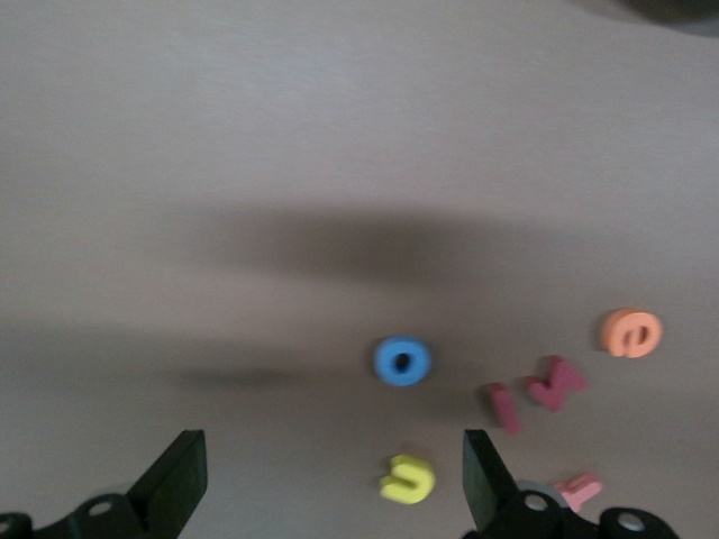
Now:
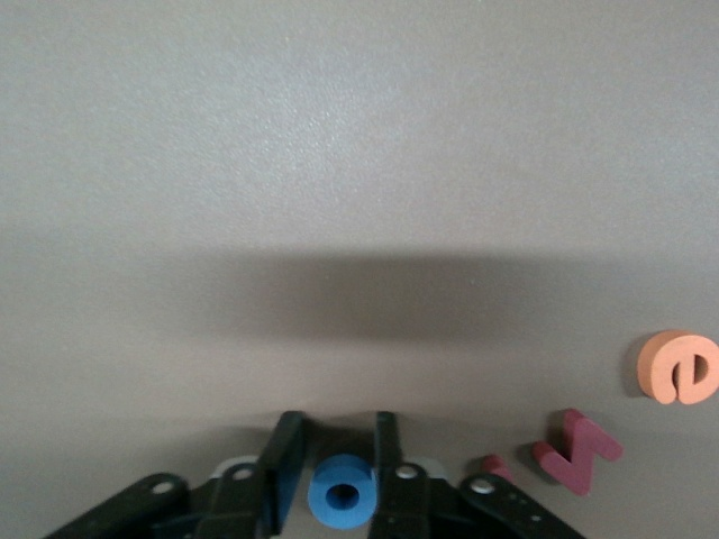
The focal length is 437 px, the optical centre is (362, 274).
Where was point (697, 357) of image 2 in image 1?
[642, 327]
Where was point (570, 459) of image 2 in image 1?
[549, 388]
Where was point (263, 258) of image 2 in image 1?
[357, 236]
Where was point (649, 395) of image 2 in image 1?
[606, 350]
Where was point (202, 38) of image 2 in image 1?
[332, 73]
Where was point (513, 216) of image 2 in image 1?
[535, 221]
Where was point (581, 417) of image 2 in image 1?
[561, 361]
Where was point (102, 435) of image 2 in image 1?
[228, 351]
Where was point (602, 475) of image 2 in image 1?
[568, 401]
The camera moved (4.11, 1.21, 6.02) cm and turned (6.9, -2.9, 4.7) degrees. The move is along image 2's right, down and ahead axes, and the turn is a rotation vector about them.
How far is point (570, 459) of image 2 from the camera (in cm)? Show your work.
Match in image 1: (549, 388)
Lens distortion: small
Without the rotation = (549, 388) rotated by (-6.9, 2.9, -4.7) degrees = (595, 432)
Disparity in y = 432 − 459 = -27 px
Pixels from centre = 432 − 274 = 158 px
Depth = (focal length × move down − pixels from centre × move ahead) ÷ disparity = (437 × 1.21 − 158 × 6.02) ÷ (-27) = (528.77 − 951.16) ÷ (-27) = -422.39 ÷ (-27) = 15.6 cm
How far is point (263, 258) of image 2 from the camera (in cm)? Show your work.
Match in image 1: (357, 236)
Lens distortion: small
Without the rotation = (357, 236) rotated by (-6.9, 2.9, -4.7) degrees = (378, 288)
Disparity in x = 378 − 263 = 115 px
Pixels from centre = 378 − 362 = 16 px
Depth = (focal length × move right − pixels from centre × move ahead) ÷ disparity = (437 × 4.11 − 16 × 6.02) ÷ 115 = (1796.07 − 96.32) ÷ 115 = 1699.75 ÷ 115 = 14.8 cm
